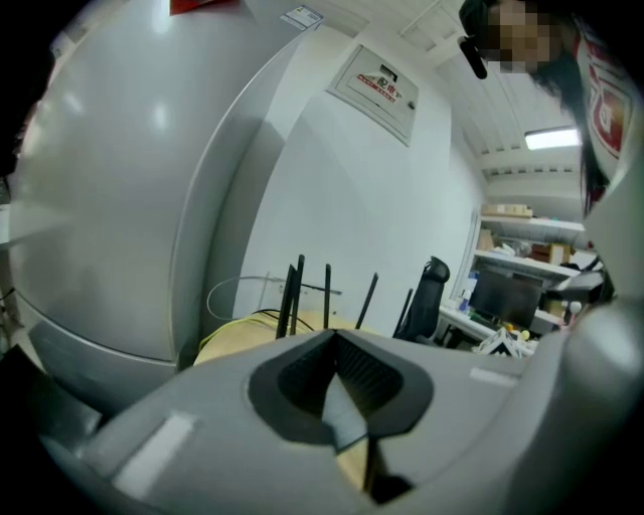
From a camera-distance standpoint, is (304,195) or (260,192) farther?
(260,192)

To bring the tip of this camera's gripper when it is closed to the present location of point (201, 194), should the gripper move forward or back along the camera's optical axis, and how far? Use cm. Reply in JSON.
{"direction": "forward", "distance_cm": 10.6}

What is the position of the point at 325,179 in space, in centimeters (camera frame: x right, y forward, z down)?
(0.2, 49.8, -26.4)

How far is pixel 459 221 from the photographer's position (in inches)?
45.13

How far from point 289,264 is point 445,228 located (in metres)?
1.28

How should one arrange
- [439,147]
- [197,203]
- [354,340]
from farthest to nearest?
[439,147] > [197,203] > [354,340]

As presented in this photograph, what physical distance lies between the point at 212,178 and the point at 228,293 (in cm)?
51.4

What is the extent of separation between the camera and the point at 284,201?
474 millimetres

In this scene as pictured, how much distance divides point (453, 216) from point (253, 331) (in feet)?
5.28

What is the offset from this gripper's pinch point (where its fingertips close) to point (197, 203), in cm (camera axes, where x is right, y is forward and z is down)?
(-22.7, 10.0, -14.2)

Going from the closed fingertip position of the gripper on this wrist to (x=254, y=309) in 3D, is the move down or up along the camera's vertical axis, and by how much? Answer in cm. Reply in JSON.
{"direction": "down", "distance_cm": 14.3}

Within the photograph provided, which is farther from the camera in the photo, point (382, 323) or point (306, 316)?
point (382, 323)

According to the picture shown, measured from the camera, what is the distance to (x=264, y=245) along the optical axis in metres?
0.48

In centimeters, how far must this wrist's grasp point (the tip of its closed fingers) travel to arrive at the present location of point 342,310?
55.7

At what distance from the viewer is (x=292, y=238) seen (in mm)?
506

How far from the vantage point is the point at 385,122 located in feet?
1.68

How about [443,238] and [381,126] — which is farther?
[443,238]

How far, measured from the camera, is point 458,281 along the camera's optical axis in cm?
127.9

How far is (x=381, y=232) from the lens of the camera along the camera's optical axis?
613mm

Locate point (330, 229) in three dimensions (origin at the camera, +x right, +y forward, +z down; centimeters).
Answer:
(2.0, 54.1, -9.1)

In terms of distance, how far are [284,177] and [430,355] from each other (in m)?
0.54

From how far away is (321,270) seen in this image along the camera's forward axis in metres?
0.56

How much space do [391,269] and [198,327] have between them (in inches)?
37.11

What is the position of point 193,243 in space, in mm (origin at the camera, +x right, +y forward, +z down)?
(-278, 263, -24)

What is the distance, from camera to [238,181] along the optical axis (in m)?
0.55

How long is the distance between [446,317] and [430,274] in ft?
1.83

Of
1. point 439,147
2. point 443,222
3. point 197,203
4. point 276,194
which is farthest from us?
point 443,222
